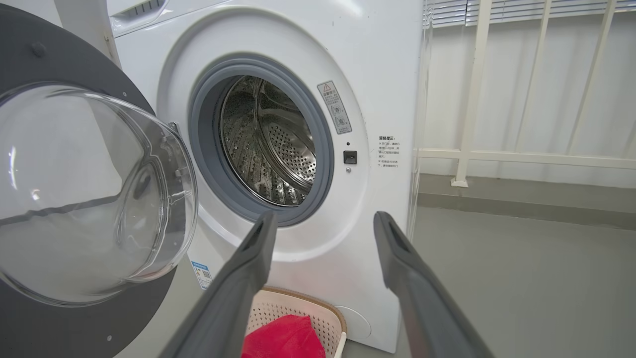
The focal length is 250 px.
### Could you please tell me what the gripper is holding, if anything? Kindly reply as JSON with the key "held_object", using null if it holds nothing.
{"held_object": null}

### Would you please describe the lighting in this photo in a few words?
Bright and fairly even.

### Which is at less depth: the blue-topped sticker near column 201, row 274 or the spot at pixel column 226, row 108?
The spot at pixel column 226, row 108

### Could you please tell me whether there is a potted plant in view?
No, there is no potted plant in view.

